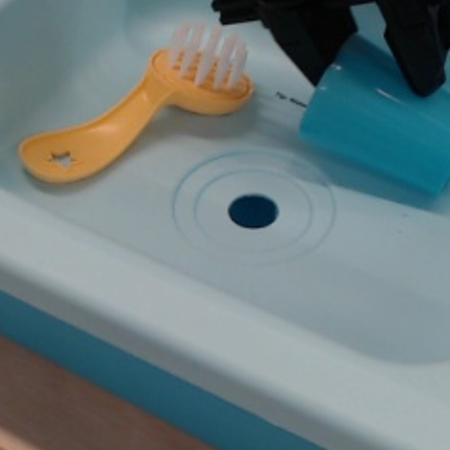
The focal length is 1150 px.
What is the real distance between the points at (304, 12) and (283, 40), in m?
0.014
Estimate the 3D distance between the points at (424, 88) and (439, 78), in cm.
0.7
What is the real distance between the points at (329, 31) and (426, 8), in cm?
4.8
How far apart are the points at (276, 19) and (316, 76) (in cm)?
2.9
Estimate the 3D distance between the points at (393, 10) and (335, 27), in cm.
4.4
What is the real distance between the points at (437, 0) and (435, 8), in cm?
0.3
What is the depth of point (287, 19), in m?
0.383
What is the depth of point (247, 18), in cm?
40.2
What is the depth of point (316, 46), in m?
0.393
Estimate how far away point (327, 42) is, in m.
0.401
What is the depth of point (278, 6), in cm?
38.0
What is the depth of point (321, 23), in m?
0.402
